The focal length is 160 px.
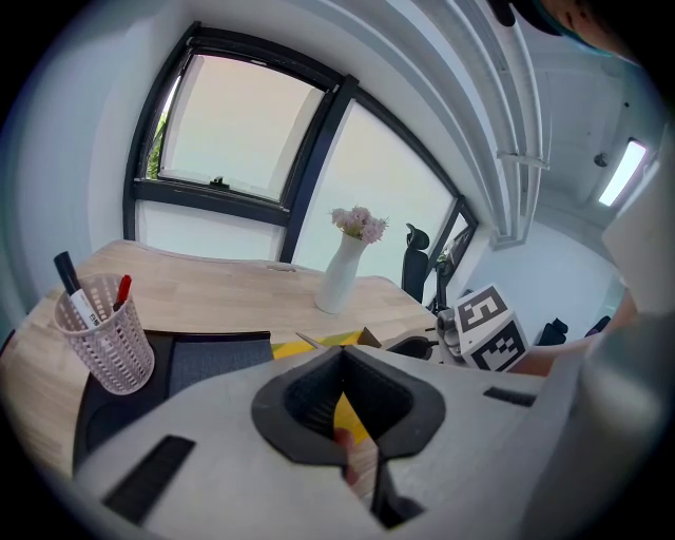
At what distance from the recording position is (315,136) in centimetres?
70.2

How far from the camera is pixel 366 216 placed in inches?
15.63

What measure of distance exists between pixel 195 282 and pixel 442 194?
2038 mm

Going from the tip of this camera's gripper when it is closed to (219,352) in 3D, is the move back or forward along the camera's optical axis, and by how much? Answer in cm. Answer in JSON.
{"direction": "forward", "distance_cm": 7.1}

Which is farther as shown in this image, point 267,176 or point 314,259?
point 314,259

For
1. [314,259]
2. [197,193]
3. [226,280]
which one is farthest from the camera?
[314,259]

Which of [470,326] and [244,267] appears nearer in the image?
[470,326]

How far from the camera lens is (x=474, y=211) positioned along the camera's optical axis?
176.3cm

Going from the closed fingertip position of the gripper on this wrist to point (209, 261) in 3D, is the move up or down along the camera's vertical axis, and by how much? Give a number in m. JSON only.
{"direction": "up", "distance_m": 0.082}

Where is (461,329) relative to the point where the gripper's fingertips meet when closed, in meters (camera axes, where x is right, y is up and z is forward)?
(0.122, -0.011, 0.030)

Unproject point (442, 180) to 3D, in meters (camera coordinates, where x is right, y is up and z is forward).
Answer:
(1.038, 0.894, 1.326)

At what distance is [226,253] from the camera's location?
0.828 metres

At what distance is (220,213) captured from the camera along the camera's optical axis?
2.334 feet

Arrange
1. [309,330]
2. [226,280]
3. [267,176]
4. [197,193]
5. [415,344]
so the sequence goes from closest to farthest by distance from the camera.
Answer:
[415,344], [309,330], [226,280], [197,193], [267,176]

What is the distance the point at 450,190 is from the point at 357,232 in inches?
70.12

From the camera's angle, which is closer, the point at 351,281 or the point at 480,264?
the point at 351,281

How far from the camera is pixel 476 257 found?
2.066 metres

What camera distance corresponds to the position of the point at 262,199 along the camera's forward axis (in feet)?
2.886

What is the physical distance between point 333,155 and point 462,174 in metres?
1.194

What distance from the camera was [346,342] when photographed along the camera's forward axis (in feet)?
1.199

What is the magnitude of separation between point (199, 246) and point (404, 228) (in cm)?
157.7

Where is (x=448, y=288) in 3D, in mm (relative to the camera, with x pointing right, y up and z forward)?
(1811, -321, 2337)

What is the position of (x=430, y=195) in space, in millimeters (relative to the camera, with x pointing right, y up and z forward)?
(906, 732, 1376)

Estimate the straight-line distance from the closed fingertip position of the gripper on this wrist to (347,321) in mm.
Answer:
377

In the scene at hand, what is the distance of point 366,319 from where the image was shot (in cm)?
51.7

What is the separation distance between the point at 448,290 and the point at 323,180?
255.1 centimetres

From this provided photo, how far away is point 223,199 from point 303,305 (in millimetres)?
690
